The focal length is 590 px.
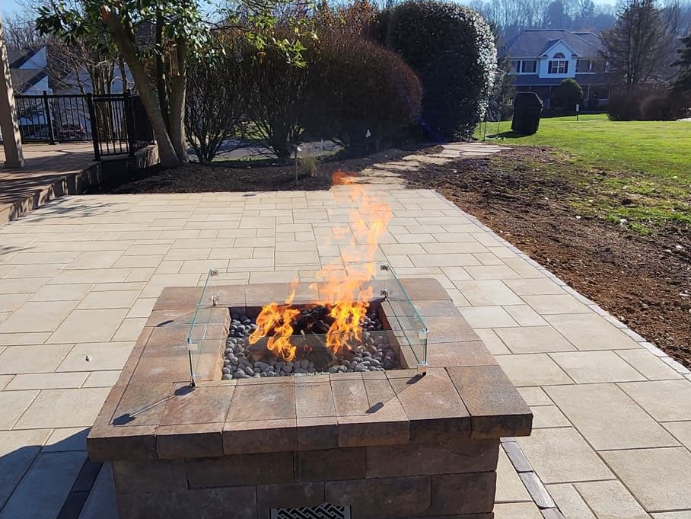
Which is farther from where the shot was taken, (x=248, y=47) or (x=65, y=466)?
(x=248, y=47)

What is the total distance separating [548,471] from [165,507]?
1839 mm

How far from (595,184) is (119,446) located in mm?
9982

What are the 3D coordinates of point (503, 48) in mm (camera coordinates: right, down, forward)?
(13624, -18311, 53111)

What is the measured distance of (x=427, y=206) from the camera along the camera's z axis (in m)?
9.02

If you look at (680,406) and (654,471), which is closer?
(654,471)

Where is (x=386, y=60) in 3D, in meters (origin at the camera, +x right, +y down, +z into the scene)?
(0.85, -4.35, 13.26)

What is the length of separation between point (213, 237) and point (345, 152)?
7198mm

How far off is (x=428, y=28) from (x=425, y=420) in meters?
15.0

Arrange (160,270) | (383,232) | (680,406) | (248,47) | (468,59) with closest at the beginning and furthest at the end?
(680,406)
(160,270)
(383,232)
(248,47)
(468,59)

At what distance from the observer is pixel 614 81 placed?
146 ft

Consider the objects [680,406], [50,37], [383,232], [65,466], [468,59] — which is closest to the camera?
[65,466]

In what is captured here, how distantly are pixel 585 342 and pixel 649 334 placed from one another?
0.56 m

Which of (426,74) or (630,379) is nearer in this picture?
(630,379)

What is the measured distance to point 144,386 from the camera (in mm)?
2459

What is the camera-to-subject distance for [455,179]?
1122cm

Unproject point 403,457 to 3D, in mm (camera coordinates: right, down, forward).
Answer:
(224, 788, 2326)

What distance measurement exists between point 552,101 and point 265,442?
42.9 m

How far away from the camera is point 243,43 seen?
1186cm

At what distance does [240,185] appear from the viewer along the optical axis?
10.8 metres

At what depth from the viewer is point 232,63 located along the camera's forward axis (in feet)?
40.1

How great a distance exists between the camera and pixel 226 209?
348 inches

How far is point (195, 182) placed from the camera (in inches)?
421
